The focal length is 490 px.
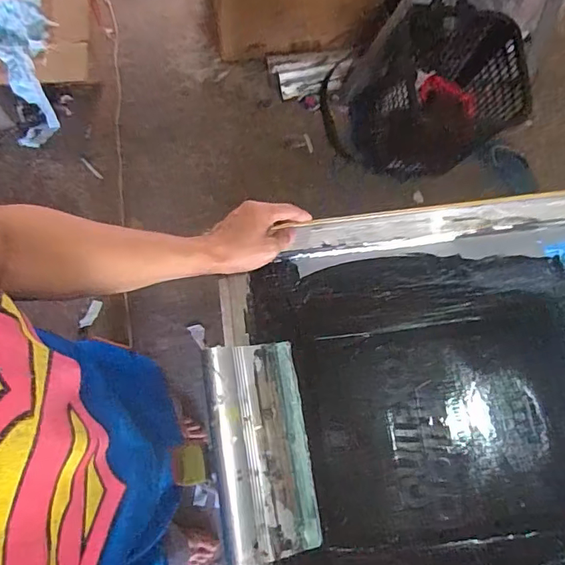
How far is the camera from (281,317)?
62.5 cm

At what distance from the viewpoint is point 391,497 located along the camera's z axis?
1.859 ft

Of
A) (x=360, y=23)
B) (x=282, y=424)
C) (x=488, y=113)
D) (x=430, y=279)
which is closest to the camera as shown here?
(x=282, y=424)

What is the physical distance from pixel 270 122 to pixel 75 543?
5.245 feet

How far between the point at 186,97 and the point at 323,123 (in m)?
0.486

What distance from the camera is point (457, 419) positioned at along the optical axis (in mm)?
583

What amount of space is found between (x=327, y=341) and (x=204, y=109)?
1.352 m

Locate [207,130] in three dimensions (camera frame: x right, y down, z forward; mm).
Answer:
(-259, -516, 1724)

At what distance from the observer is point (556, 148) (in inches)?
71.26

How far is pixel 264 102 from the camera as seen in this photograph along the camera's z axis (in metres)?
1.756

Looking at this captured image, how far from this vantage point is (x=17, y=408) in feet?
0.875

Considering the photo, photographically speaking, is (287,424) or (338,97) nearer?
(287,424)

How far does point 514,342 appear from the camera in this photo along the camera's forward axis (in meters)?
0.605

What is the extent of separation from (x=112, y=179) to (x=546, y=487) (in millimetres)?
1487

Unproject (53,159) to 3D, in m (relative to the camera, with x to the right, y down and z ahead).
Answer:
(-0.753, -0.398, 1.628)

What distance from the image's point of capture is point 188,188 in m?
1.667

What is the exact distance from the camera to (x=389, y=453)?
0.581 meters

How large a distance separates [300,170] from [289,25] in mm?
465

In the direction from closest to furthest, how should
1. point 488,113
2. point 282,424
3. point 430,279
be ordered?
point 282,424
point 430,279
point 488,113

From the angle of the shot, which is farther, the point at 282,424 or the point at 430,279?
the point at 430,279

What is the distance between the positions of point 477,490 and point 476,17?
4.626 ft

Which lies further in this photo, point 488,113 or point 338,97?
point 338,97

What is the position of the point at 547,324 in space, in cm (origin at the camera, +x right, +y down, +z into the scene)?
(32.6, 5.4, 60.8)
